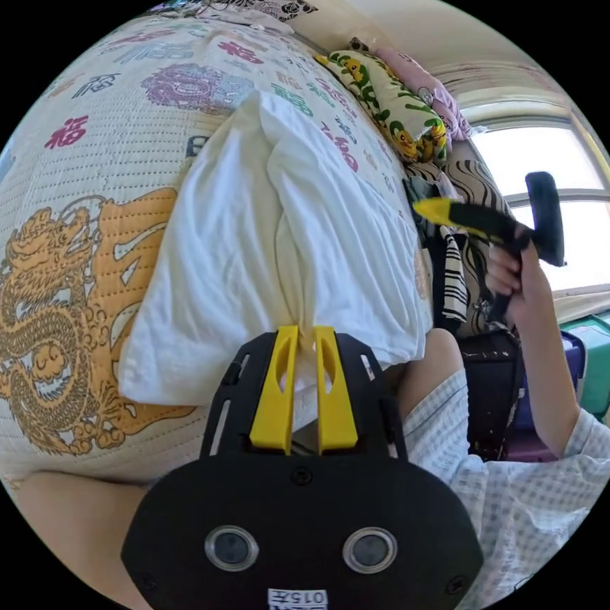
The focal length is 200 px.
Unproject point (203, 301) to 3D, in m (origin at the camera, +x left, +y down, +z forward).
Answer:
(0.070, -0.003, 0.126)

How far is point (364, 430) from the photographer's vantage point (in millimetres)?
59

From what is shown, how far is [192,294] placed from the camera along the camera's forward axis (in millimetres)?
120

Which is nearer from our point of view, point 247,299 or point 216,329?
point 216,329

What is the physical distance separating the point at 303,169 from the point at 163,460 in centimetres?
29.5

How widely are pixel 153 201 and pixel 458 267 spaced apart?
84.0cm

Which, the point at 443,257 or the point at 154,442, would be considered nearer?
the point at 154,442

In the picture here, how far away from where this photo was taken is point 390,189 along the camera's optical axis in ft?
1.655

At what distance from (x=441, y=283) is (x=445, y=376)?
39.6cm

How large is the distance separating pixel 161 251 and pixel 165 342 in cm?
6.1

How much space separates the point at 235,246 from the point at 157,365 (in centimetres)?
10.7

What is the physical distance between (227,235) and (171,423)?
14.7 cm

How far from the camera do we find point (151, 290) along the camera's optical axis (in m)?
0.100

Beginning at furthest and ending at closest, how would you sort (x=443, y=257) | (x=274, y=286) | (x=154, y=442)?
(x=443, y=257) → (x=274, y=286) → (x=154, y=442)

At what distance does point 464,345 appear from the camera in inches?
30.49

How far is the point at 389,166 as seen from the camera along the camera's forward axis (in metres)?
0.608

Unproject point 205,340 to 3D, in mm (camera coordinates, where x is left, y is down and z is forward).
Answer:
(67, 23, 121)

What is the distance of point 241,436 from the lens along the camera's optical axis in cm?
5.8

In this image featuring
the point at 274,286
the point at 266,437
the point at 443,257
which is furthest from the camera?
the point at 443,257

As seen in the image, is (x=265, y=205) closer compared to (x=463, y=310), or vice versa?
(x=265, y=205)

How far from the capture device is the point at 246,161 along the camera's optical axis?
163mm

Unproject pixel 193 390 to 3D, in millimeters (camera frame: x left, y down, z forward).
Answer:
(74, 54, 108)

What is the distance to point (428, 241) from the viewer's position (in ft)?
2.279
